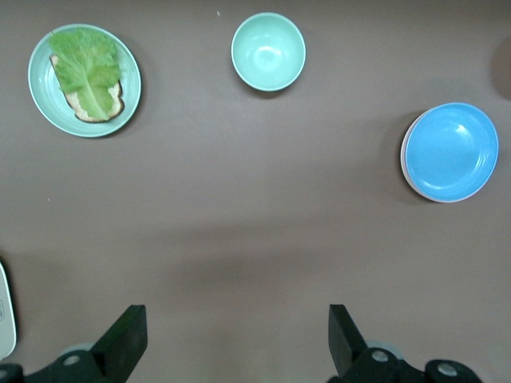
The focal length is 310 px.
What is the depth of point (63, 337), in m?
0.652
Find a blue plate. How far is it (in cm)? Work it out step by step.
Pixel: (449, 151)
Endpoints: (449, 104), (449, 202)
Apparent size = 202 - 104 = 98 px
Real size ≈ 20.1 cm
Depth = focal length × real size / apparent size = 310 × 20.1 / 98 = 63.6 cm
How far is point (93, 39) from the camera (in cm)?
56.3
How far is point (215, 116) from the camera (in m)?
0.614
